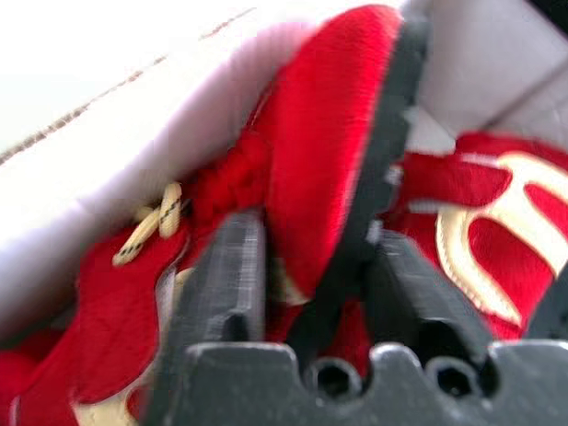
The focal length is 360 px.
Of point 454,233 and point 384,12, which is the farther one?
point 454,233

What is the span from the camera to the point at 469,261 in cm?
11.3

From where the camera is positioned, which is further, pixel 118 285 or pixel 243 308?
pixel 118 285

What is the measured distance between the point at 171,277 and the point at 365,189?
0.061 m

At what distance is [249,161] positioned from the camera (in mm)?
114

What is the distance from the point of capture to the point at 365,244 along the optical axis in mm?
80

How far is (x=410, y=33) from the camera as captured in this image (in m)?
0.077

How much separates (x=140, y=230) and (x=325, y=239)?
0.202 feet

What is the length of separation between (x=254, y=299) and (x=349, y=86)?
48 millimetres

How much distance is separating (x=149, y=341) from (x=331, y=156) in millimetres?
63

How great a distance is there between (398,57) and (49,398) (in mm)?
122

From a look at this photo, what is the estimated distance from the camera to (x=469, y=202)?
0.392 ft

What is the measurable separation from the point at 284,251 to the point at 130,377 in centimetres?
5.1

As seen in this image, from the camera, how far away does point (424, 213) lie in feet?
0.418

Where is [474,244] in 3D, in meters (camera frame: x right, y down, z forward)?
(0.060, 0.010, 0.115)

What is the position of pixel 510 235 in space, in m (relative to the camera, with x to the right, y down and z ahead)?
(0.071, 0.007, 0.115)

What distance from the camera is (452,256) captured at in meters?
0.115

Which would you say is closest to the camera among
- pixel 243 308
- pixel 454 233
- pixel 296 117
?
pixel 243 308

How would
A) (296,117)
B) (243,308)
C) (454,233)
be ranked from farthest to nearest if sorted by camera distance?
(454,233) > (296,117) > (243,308)

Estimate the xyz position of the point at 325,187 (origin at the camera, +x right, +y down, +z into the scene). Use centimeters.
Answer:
(0.9, -0.5, 7.8)

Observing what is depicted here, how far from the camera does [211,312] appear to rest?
0.061 metres

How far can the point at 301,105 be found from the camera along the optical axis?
85 mm

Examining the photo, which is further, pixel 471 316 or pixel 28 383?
pixel 28 383
